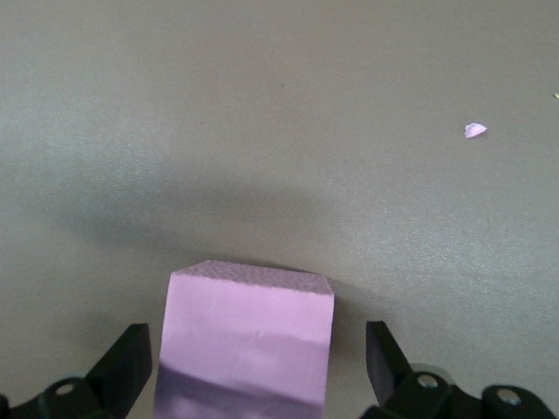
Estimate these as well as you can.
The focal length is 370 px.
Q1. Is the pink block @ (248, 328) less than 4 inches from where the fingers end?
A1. Yes.

